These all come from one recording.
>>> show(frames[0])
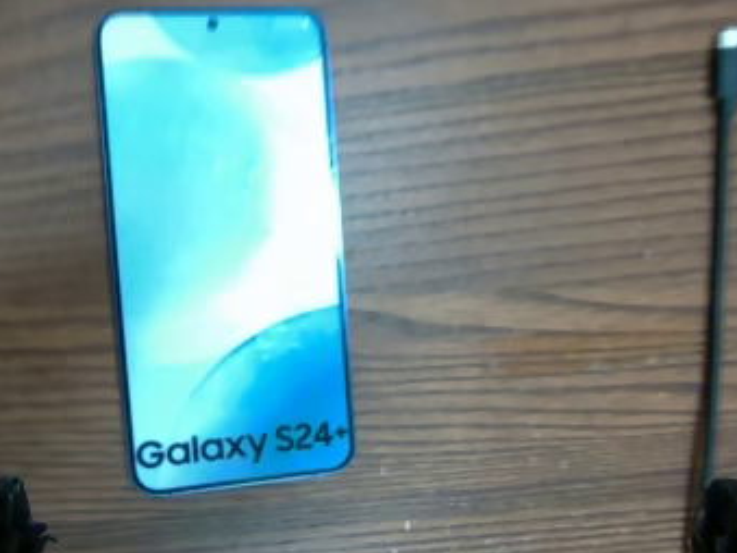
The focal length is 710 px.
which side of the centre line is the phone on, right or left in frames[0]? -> left
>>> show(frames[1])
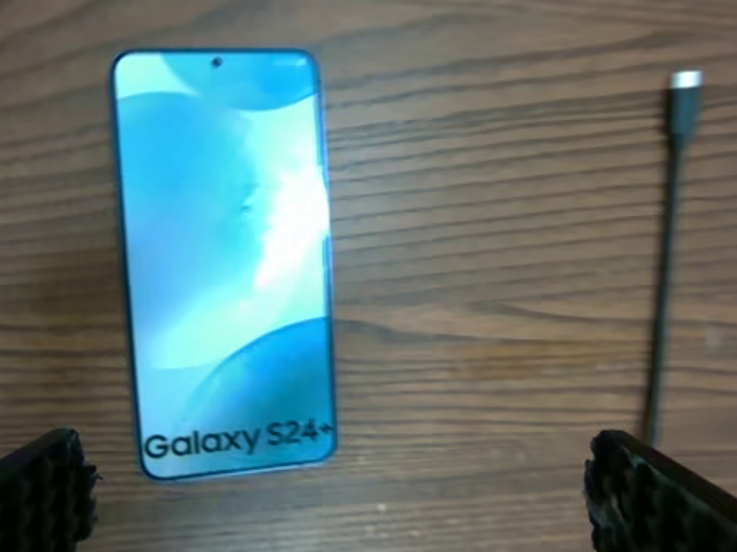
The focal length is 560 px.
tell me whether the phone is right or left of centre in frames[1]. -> left
